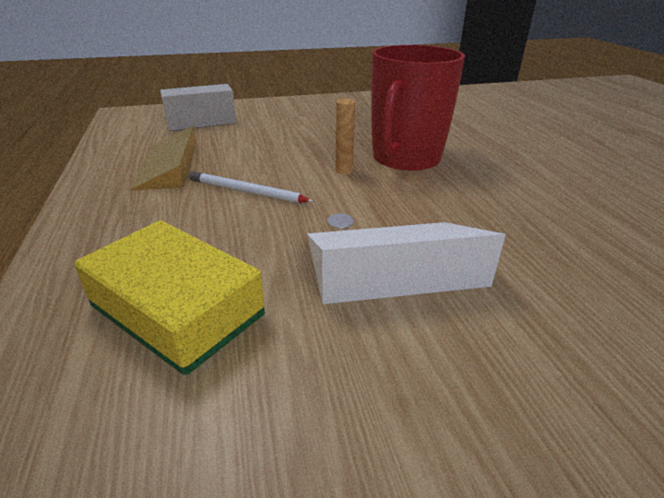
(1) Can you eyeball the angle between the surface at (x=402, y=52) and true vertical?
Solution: Roughly 0 degrees.
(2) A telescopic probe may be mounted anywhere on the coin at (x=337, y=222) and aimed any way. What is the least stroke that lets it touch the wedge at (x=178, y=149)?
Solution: Roughly 6.7 inches.
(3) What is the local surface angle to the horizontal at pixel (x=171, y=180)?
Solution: Roughly 90 degrees.
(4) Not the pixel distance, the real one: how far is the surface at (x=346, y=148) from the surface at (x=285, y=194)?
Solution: Roughly 3.7 inches.
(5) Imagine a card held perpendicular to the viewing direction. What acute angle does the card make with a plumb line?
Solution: Roughly 35 degrees.
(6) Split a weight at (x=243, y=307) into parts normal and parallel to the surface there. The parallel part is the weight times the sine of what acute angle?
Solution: Roughly 90 degrees.
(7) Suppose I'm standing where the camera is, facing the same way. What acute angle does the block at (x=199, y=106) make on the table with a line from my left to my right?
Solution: Roughly 22 degrees.
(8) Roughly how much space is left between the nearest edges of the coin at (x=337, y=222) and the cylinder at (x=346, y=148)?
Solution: Roughly 3.7 inches.
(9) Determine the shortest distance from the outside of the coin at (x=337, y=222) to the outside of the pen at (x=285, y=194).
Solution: Roughly 1.2 inches.
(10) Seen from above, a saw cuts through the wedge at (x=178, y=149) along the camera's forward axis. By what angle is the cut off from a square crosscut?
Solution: Roughly 82 degrees.
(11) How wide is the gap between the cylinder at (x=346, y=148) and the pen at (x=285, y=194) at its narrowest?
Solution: Roughly 3.0 inches.
